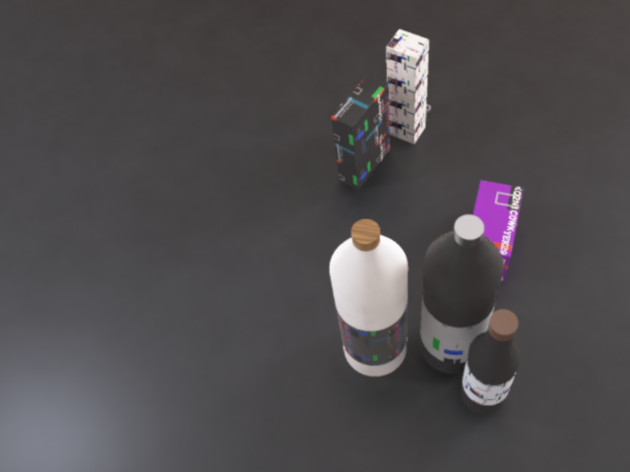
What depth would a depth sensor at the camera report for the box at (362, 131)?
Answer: 105.3 cm
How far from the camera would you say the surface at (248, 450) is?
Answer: 95.5 cm
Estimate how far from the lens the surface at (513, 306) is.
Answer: 102.0 cm
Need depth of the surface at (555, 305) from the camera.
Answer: 101.4 cm
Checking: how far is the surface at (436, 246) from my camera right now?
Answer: 79.3 cm
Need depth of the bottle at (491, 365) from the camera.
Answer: 81.5 cm
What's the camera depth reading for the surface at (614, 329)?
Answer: 98.5 cm
